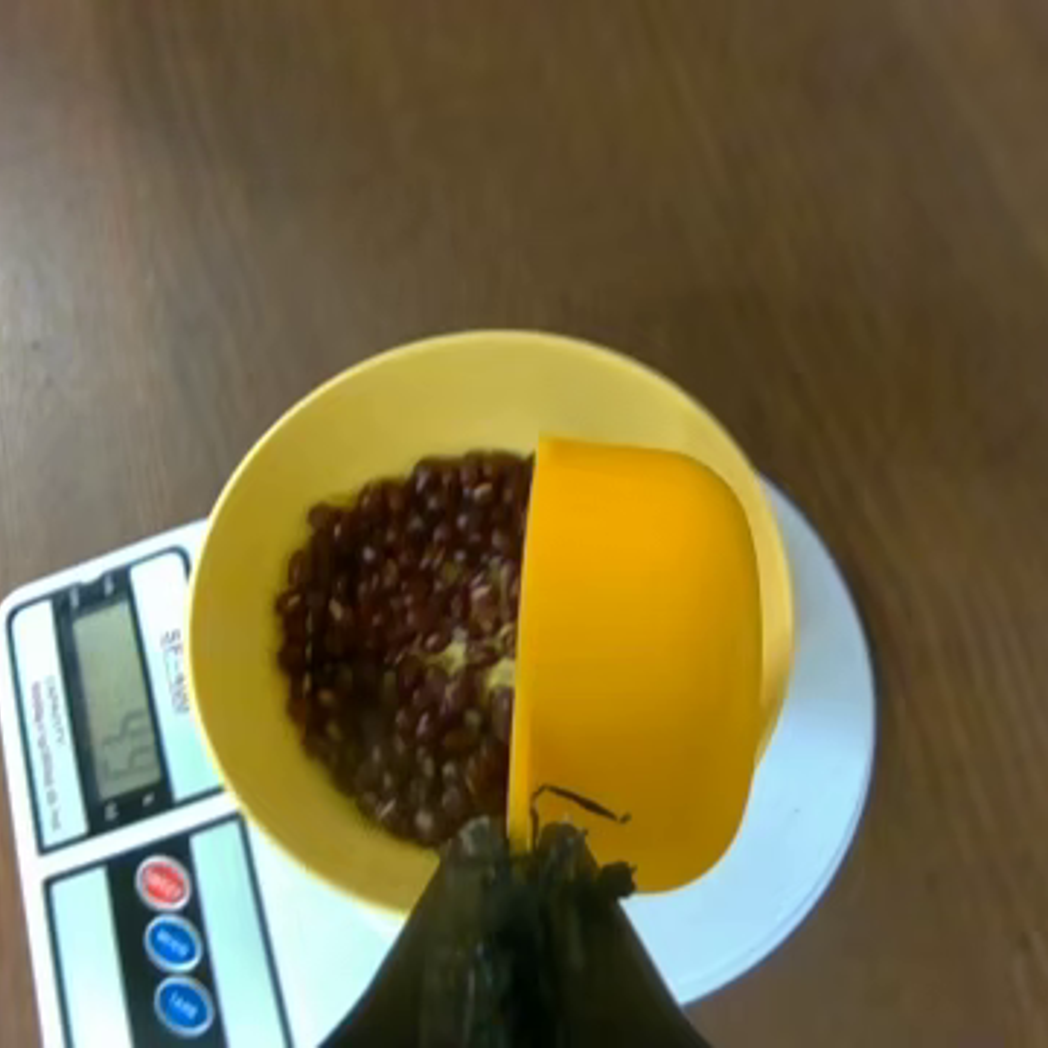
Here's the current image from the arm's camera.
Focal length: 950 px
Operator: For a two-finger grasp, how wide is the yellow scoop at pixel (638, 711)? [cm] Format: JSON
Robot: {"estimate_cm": 3.0}
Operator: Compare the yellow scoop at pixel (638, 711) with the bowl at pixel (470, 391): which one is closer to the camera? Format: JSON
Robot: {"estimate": "yellow scoop"}
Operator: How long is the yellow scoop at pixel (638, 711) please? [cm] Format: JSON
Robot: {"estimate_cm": 5.1}
